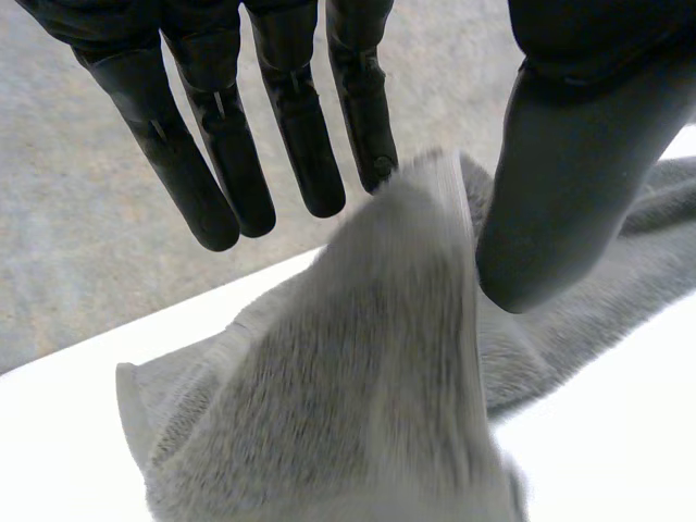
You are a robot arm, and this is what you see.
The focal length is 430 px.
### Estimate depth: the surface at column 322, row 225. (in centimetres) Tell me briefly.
72 centimetres.

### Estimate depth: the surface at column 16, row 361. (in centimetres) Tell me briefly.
56 centimetres.

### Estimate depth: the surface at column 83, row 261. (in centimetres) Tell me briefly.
58 centimetres.

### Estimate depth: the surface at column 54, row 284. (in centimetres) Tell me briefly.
57 centimetres.

